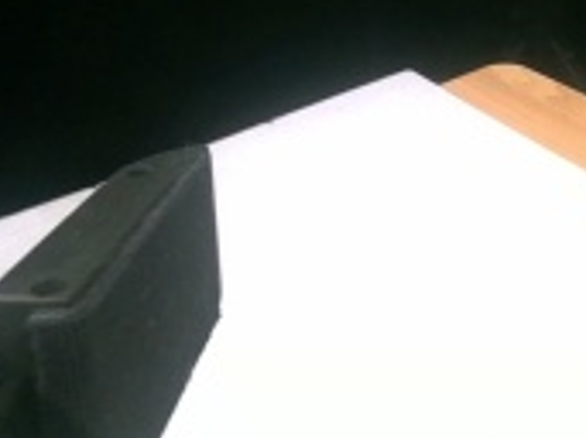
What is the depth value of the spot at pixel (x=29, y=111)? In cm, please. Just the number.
106.3
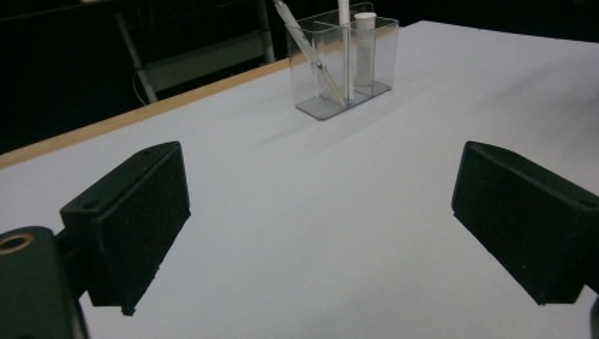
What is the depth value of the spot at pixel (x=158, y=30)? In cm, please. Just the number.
172.2
